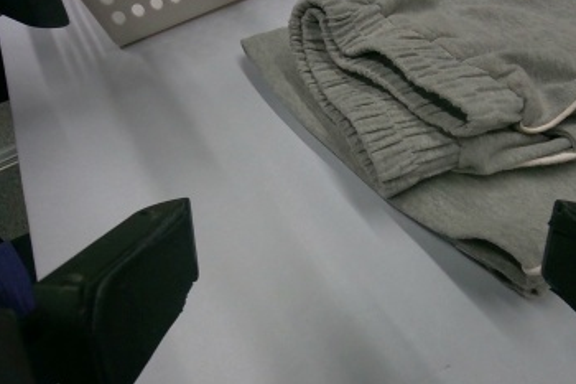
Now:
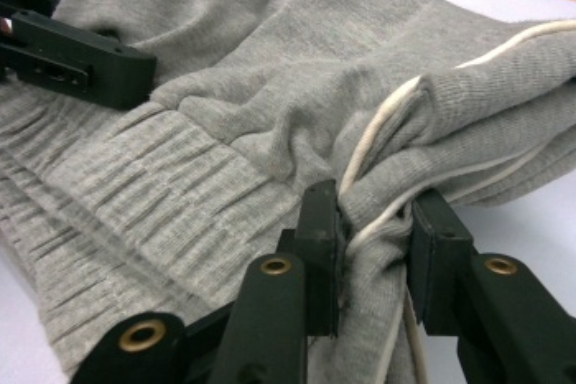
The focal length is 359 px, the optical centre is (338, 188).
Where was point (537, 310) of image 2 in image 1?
on the gripper
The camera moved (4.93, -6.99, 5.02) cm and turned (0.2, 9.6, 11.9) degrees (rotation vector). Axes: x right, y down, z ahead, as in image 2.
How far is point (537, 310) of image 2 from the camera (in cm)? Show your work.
Match in image 1: it moves with the camera, so can't triangulate
Depth by eye ≈ 5.5 cm
